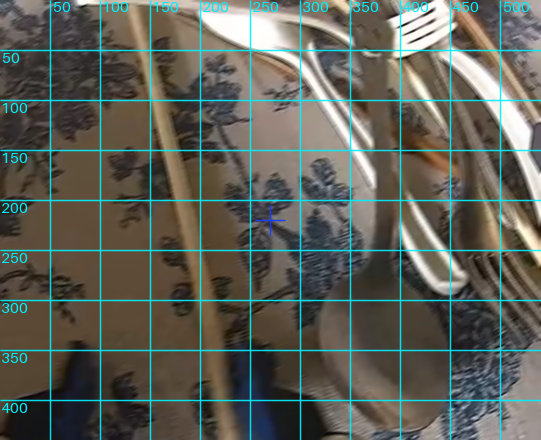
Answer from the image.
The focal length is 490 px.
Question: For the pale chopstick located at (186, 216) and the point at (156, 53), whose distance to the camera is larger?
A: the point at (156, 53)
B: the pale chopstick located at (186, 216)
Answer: A

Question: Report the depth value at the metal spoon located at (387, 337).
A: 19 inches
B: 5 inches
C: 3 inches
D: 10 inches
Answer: B

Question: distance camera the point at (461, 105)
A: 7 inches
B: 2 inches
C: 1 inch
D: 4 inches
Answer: A

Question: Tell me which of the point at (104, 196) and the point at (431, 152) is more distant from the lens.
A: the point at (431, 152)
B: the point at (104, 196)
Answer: A

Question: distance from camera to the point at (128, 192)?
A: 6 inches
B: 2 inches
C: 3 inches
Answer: A

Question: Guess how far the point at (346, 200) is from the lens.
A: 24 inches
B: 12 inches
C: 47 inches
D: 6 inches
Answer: D

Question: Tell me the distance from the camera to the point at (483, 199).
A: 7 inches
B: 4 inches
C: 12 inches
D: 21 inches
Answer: A

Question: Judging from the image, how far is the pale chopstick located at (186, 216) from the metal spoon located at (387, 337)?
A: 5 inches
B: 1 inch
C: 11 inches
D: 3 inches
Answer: D

